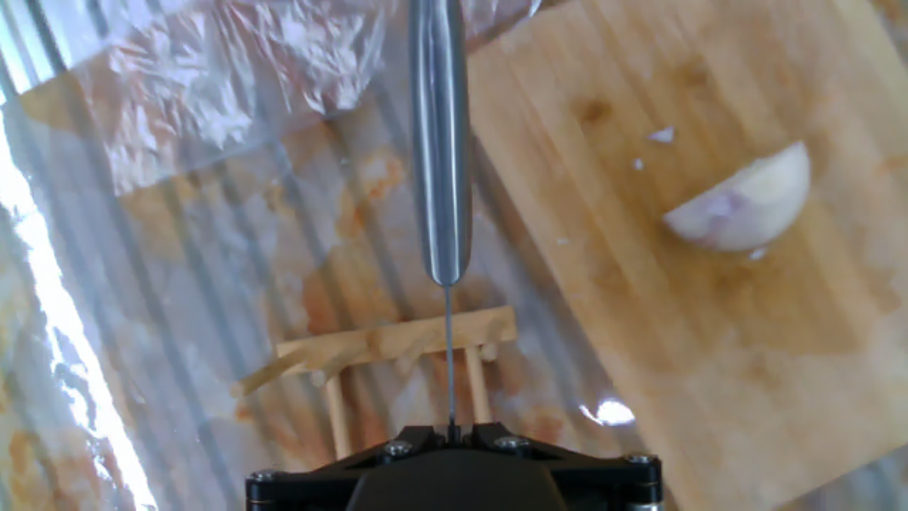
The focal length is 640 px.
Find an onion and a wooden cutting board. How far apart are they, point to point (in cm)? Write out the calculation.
Onion: at (735, 217), depth ≈ 35.9 cm
Wooden cutting board: at (748, 342), depth ≈ 39.2 cm
Difference in the image plane ≈ 7.7 cm
Depth difference = 39.2 - 35.9 = 3.3 cm
Straight-line distance = √(difference in the image plane² + depth difference²) = √(7.7² + 3.3²) = 8.4 cm
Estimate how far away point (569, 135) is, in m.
0.397
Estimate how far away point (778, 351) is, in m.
0.390
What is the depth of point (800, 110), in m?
0.383
